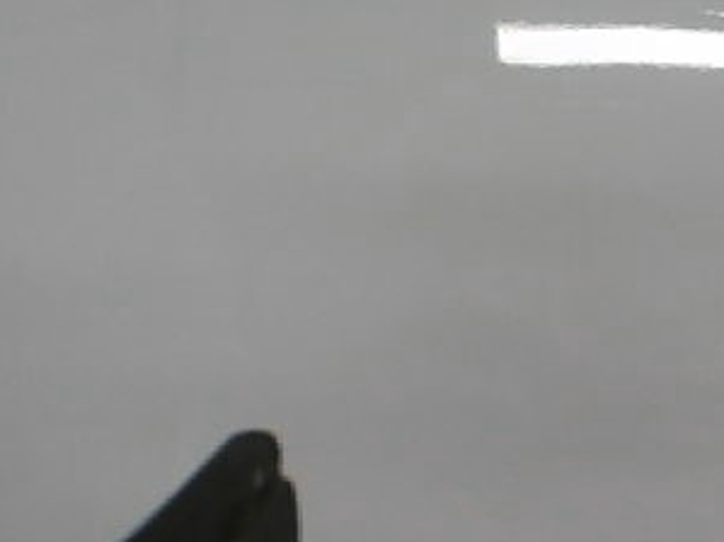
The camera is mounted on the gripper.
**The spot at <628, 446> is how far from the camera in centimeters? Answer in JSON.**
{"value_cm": 38.9}

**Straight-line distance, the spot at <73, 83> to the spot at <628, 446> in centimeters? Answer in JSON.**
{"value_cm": 22.0}

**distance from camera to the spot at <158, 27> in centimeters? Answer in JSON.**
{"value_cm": 40.3}

